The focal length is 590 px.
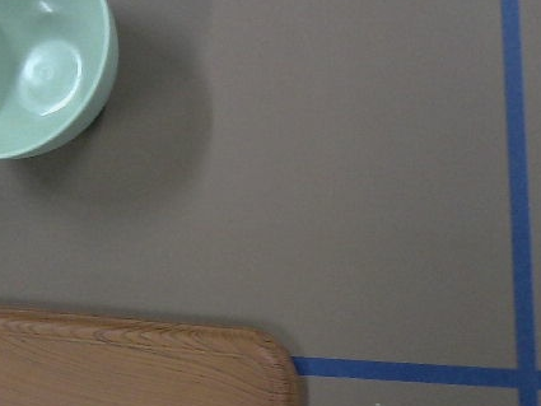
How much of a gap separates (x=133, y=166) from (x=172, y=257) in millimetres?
63

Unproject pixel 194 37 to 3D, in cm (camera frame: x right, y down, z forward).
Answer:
(-4.9, -10.6, 37.3)

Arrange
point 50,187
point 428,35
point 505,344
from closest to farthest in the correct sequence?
point 505,344, point 428,35, point 50,187

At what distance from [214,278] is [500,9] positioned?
9.08 inches

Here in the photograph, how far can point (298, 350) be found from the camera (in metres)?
0.341

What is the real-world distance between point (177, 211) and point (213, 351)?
86 mm

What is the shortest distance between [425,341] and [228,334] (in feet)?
0.360

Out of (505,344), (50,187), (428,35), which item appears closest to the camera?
(505,344)

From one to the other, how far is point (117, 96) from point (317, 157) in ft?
0.442

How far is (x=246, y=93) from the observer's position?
36.4 cm

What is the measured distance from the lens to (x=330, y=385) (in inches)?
13.22

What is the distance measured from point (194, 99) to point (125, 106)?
0.045 metres

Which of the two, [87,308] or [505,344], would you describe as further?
[87,308]

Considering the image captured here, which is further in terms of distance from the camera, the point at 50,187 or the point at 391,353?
the point at 50,187

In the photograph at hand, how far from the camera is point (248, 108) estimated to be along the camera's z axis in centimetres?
36.2

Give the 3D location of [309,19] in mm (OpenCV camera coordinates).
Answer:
(24, -113, 363)

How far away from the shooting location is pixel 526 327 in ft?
1.065

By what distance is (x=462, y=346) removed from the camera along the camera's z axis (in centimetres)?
32.8

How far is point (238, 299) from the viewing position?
349 mm

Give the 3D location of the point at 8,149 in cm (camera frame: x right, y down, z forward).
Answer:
(-15.4, -3.1, 34.3)

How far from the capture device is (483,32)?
0.347 meters

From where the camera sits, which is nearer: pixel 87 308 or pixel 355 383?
pixel 355 383

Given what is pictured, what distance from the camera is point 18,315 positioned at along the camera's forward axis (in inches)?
14.13
